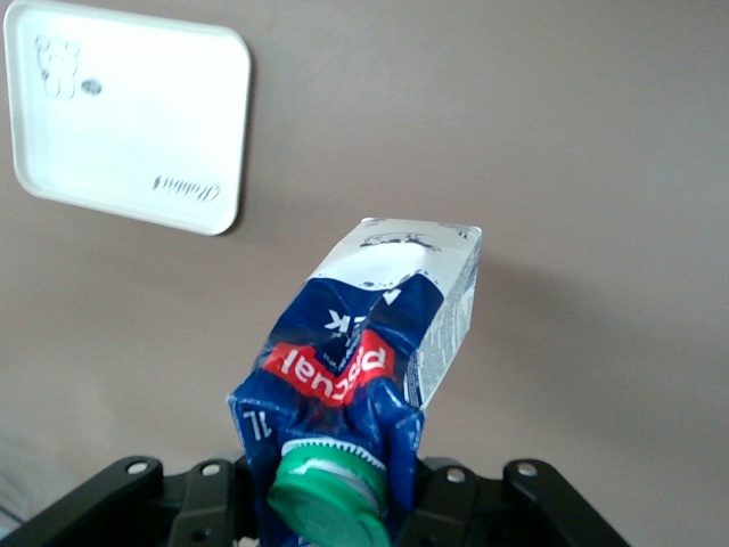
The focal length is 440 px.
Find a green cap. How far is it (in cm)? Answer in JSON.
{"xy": [328, 488], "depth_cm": 10.2}
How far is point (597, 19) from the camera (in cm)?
39.0
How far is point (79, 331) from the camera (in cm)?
61.5
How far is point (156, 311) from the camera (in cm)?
57.8
